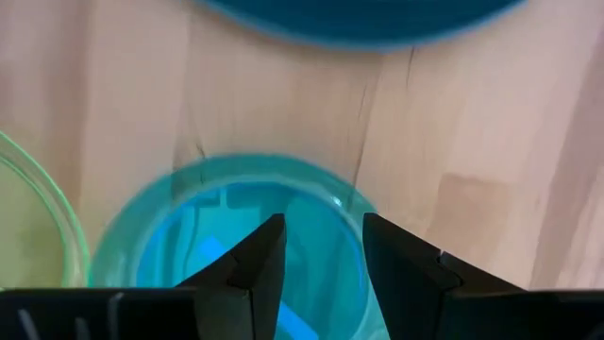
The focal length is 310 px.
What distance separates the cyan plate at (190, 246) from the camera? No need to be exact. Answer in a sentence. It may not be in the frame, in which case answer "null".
The cyan plate at (190, 246) has a depth from the camera of 6 inches.
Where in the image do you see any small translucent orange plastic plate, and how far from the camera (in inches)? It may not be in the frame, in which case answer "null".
null
